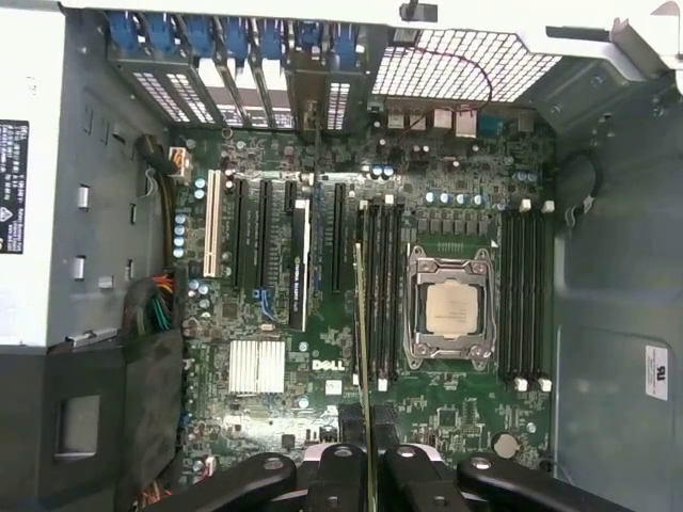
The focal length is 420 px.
1. The silver heat sink near (256, 366) stays where it is. Does the processor socket need to be moved left or right to reach it?
left
2. With the gripper camera view in mind, would the silver heat sink near (256, 366) be wider than 3 centimetres? Reply YES or NO.
YES
